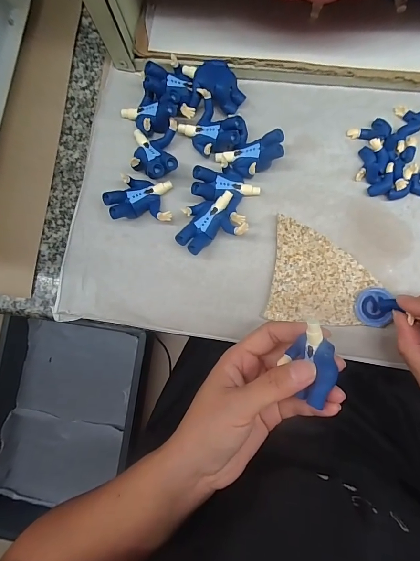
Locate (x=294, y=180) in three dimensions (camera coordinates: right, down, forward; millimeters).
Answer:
(72, -85, 273)

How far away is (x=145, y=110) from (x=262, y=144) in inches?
4.20

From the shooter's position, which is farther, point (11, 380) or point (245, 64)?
point (11, 380)

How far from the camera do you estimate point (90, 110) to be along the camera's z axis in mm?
292

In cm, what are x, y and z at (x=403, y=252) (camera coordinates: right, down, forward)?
(15.7, -2.3, 25.9)

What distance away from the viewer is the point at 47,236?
28.3 cm

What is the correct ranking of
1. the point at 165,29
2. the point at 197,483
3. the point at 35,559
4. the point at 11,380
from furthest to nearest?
the point at 11,380, the point at 165,29, the point at 35,559, the point at 197,483

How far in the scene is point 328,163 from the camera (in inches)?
10.62

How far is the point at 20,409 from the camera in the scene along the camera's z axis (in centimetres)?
99.1

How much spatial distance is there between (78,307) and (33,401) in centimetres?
93.8

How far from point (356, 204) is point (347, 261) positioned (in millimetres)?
50

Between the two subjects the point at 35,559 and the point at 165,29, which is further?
the point at 165,29

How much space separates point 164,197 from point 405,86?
8.67 inches

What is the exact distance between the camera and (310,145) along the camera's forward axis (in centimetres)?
27.3

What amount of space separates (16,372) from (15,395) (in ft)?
0.242

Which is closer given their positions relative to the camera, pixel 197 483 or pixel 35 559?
pixel 197 483

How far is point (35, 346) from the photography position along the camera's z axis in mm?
1028

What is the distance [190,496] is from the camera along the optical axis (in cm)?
21.3

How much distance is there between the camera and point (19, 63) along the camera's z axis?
0.292m

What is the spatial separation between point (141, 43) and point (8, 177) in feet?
0.550

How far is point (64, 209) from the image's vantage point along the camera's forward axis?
0.937ft

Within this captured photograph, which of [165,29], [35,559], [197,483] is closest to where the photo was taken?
[197,483]

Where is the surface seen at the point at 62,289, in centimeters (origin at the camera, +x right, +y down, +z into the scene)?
(-12.9, 0.8, 27.8)
